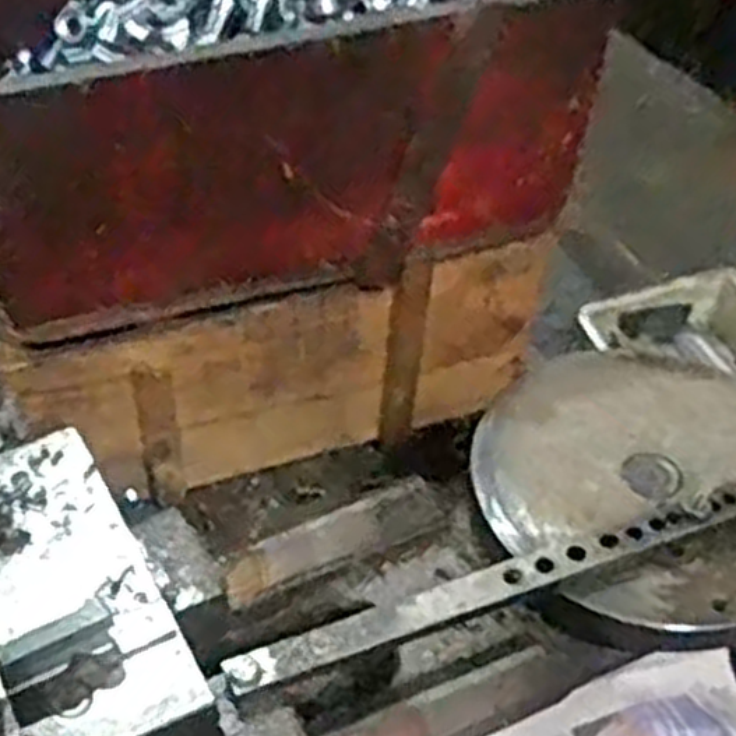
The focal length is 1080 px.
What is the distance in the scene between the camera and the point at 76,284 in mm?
610

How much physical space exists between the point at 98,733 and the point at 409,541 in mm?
240

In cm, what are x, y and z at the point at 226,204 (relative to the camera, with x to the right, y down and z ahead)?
(-7.9, -8.8, 61.1)

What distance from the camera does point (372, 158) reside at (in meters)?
0.62

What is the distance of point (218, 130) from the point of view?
0.58 meters

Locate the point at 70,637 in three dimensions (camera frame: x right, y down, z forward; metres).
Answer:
(-0.126, 0.114, 0.438)

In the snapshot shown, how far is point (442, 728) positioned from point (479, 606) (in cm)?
6.3

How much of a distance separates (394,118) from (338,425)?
242 mm

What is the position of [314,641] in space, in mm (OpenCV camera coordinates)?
(-25, 133, 514)

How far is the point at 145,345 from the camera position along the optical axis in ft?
2.16

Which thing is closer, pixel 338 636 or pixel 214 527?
pixel 338 636

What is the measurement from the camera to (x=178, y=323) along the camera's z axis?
656mm

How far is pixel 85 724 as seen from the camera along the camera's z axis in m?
0.43

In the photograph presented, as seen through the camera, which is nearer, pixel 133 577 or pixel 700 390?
pixel 133 577

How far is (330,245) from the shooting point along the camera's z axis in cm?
65.3

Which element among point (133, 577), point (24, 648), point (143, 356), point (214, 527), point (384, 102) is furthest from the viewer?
point (214, 527)

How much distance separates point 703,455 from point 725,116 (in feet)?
6.47

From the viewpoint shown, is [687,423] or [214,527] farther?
[214,527]

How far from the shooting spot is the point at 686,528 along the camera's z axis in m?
0.57

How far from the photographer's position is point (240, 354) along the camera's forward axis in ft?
2.26

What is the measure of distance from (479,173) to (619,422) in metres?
0.16

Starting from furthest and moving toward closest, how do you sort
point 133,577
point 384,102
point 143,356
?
point 143,356 → point 384,102 → point 133,577

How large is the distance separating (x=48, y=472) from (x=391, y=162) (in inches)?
10.09
